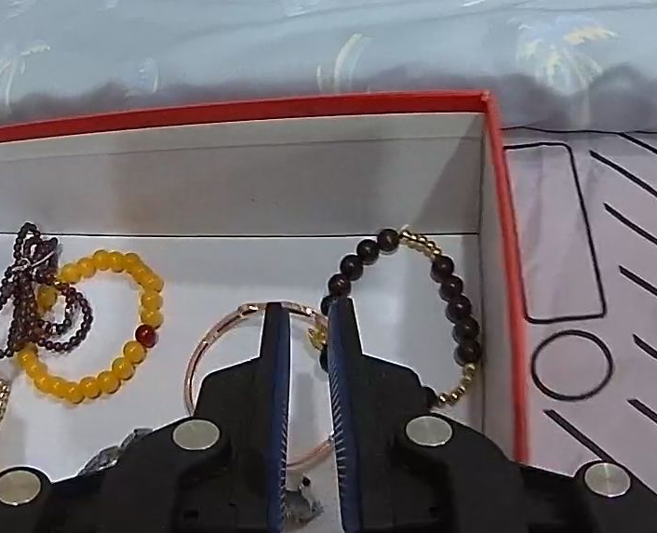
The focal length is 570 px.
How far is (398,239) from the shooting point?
202 millimetres

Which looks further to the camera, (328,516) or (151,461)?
(328,516)

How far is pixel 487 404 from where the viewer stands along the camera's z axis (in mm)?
158

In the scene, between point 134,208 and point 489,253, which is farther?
point 134,208

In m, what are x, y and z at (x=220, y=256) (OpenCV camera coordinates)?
(-0.041, -0.003, 0.216)

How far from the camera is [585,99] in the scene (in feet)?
0.643

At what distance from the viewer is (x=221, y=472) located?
0.078 meters

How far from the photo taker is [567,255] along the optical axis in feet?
0.622

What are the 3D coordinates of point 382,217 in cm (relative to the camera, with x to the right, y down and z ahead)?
(1.8, -1.7, 19.8)

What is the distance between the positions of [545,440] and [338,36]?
170 millimetres

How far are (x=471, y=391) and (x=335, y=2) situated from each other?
0.173 metres

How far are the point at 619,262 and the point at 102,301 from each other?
0.191 metres

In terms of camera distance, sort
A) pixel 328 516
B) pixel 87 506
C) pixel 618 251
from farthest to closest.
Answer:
pixel 618 251 → pixel 328 516 → pixel 87 506

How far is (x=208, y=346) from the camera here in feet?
0.644

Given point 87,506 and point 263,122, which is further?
point 263,122

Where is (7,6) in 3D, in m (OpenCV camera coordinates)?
(-0.206, -0.160, 0.300)

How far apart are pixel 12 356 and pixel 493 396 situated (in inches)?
7.03

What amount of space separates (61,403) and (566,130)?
0.218 meters

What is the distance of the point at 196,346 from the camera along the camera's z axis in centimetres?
19.7

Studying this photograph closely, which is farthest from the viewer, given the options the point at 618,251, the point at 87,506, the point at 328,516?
the point at 618,251

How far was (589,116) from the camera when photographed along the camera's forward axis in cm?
20.2

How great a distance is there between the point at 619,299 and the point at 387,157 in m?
0.092

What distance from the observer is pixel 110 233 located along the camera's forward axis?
22.8cm
